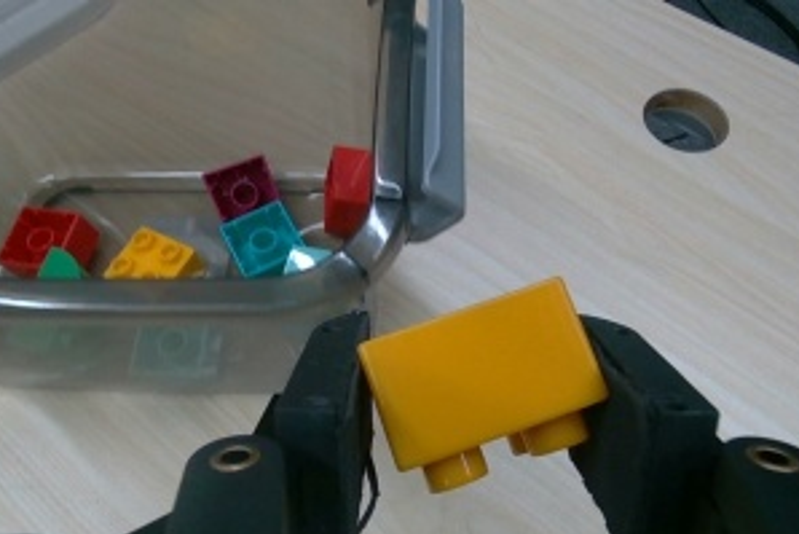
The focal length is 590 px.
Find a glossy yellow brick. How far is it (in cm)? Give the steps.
Position in the image: (481, 377)
Edge pixels: (385, 423), (590, 353)
Size in the image = √((590 − 385)² + (423 − 353)²) = 217 px
Real size ≈ 3.2 cm
Distance from the camera = focal length × real size / size in the image = 590 × 3.2 / 217 = 8.7 cm
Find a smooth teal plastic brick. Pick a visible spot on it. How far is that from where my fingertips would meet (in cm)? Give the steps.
Where the fingertips would meet: at (466, 355), depth ≈ 11.2 cm
Smooth teal plastic brick: at (261, 234), depth ≈ 28.4 cm
Ahead = object depth − fingertip depth = 28.4 − 11.2 = 17.2 cm
Right of the fingertips ≈ -8.6 cm
Down from the fingertips ≈ -4.9 cm
Straight-line distance = √(ahead² + right² + down²) = √(17.2² + (-8.6)² + (-4.9)²) = 19.8 cm
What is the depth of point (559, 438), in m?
0.089
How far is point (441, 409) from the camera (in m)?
0.084
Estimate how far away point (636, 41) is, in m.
0.373
